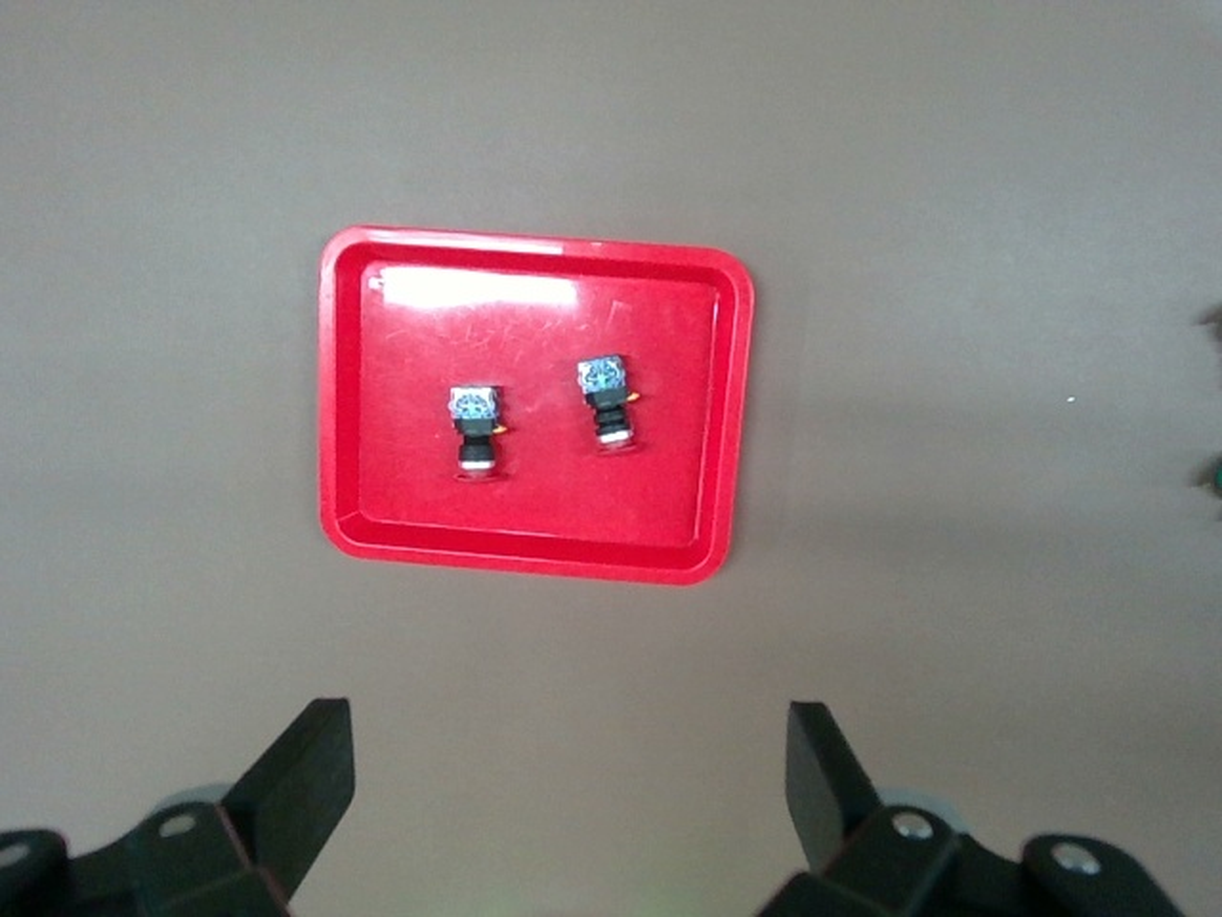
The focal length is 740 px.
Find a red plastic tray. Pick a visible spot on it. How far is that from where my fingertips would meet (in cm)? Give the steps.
Where the fingertips would meet: pixel (570, 746), depth ≈ 16.4 cm
Red plastic tray: pixel (426, 310), depth ≈ 59.7 cm
Ahead = object depth − fingertip depth = 59.7 − 16.4 = 43.3 cm
Right of the fingertips ≈ -14.3 cm
Down from the fingertips ≈ -18.8 cm
Total distance = √(ahead² + right² + down²) = √(43.3² + (-14.3)² + (-18.8)²) = 49.3 cm
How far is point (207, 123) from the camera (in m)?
0.57
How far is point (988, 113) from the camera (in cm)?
55.5
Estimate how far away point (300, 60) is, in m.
0.56
